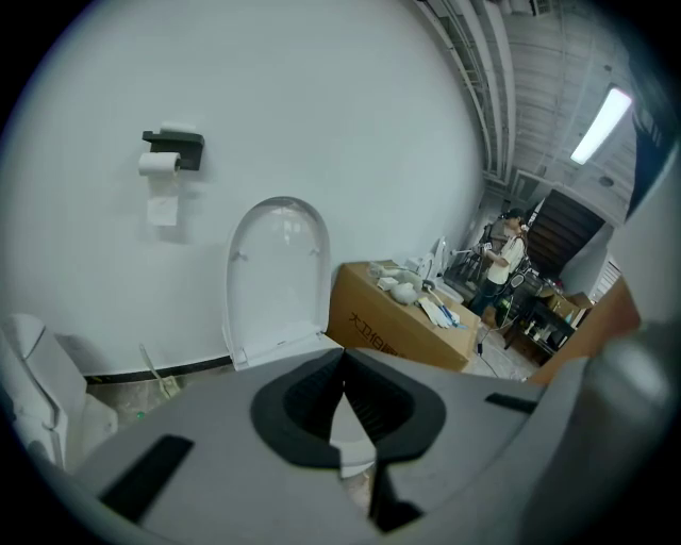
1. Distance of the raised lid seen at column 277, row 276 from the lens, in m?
The depth is 0.50 m.
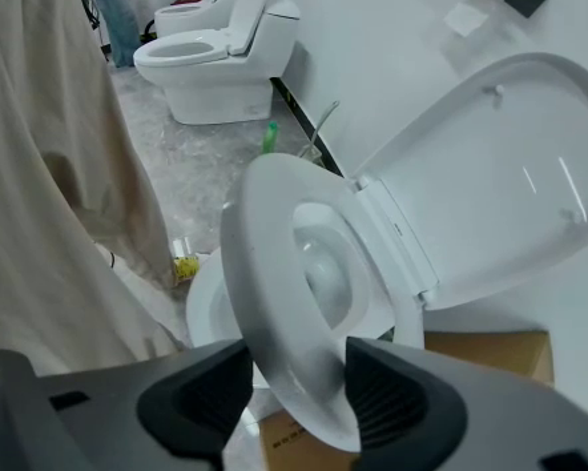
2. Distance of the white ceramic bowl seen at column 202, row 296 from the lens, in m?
The depth is 0.36 m.
